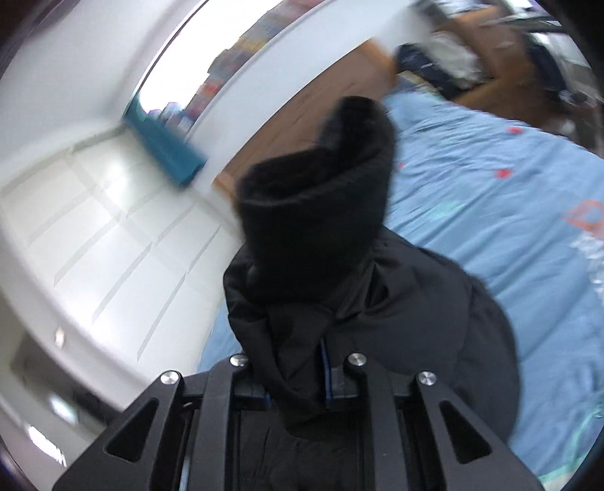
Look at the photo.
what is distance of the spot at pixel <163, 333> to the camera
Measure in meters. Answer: 1.019 meters
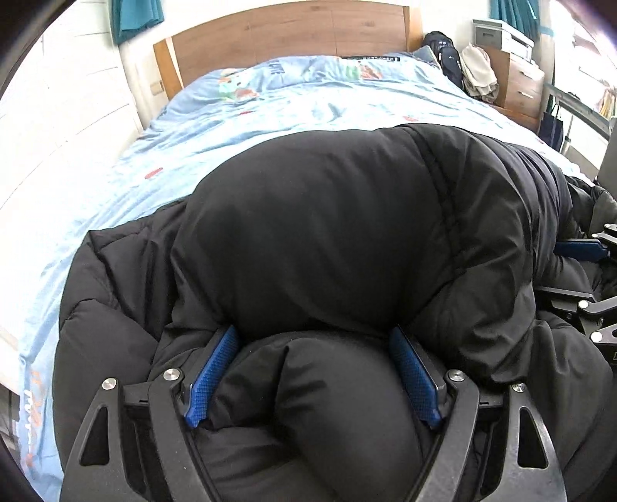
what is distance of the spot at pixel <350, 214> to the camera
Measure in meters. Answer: 0.091 meters
